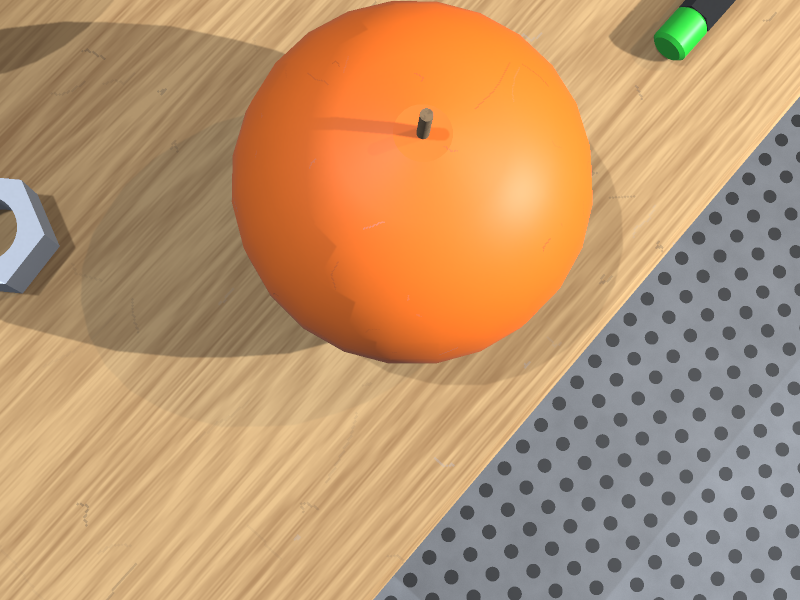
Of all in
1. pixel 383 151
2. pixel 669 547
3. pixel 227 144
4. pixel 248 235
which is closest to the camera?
pixel 383 151

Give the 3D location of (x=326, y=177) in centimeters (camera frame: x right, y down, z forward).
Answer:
(-1.4, -2.3, 20.0)

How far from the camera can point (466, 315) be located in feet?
0.69

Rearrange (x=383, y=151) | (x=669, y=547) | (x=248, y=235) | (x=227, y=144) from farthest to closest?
1. (x=669, y=547)
2. (x=227, y=144)
3. (x=248, y=235)
4. (x=383, y=151)

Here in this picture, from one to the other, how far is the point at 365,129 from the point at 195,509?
110 mm

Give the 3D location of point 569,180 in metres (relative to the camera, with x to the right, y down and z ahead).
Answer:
(0.034, -0.024, 0.211)

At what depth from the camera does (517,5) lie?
0.925 ft

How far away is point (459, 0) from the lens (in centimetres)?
28.2

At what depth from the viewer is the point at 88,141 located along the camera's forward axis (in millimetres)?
271

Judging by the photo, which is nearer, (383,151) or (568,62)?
(383,151)

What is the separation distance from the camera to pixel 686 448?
985 mm

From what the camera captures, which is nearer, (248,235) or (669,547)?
(248,235)

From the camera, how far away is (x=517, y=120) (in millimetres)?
204

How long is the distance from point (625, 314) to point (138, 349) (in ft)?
2.60

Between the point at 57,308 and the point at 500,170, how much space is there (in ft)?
0.41

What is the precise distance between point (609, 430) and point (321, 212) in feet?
2.70

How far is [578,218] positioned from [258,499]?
10.5 cm

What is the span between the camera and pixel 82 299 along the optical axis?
0.866 ft

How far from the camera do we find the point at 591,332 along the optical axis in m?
0.27

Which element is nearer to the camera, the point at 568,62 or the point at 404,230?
the point at 404,230

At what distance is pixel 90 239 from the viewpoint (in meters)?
0.27

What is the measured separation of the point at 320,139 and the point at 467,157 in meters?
0.03

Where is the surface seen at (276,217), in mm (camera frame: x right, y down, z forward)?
(-24, -16, 208)
